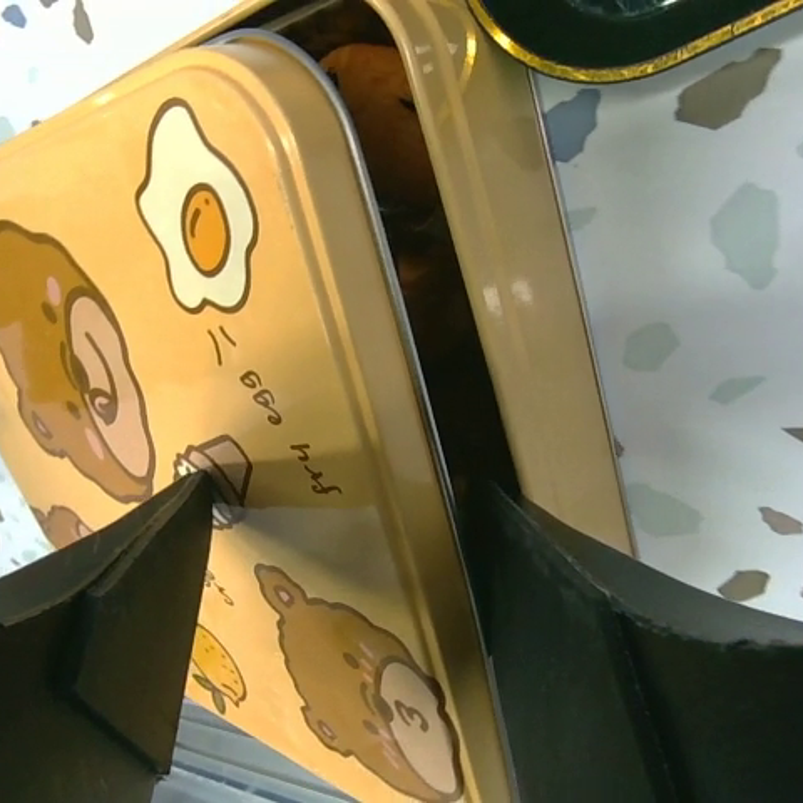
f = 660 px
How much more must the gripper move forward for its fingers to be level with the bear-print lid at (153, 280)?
~0.7 inches
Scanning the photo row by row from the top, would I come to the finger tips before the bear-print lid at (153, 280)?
No
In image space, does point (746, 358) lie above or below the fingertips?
Above
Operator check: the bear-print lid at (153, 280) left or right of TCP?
Left
